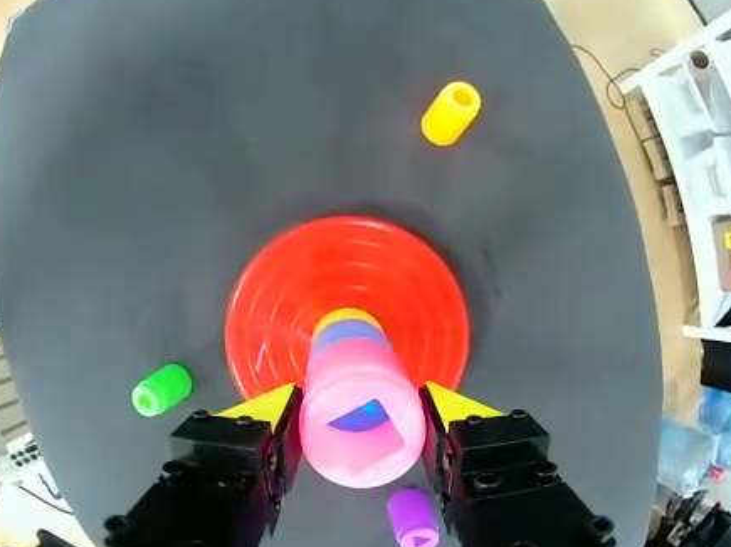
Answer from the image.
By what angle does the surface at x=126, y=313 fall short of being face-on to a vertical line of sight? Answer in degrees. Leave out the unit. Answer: 0
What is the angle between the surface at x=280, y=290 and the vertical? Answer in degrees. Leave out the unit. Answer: 87
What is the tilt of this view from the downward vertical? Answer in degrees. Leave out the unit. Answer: 4
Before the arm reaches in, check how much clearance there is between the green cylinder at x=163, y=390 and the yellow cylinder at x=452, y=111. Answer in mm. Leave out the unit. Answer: 252
